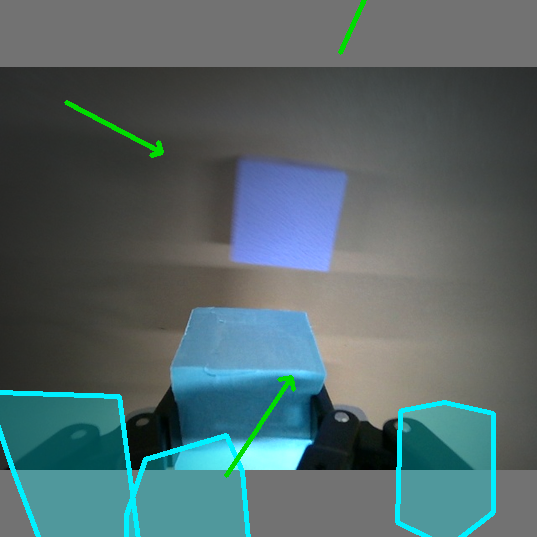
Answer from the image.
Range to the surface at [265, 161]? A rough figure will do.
approximately 232 millimeters
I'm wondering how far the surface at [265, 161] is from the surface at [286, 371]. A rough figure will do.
approximately 158 millimeters
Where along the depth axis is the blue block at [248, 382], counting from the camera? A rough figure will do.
approximately 126 millimeters
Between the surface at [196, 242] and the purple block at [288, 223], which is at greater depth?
the surface at [196, 242]
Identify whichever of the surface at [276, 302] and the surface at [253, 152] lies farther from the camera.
the surface at [276, 302]
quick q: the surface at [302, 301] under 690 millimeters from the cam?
yes
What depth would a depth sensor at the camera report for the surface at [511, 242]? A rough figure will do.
approximately 259 millimeters
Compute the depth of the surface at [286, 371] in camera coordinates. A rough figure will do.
approximately 126 millimeters
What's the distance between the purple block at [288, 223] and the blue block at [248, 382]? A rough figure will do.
approximately 99 millimeters
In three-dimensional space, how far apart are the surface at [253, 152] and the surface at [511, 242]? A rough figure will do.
approximately 217 millimeters
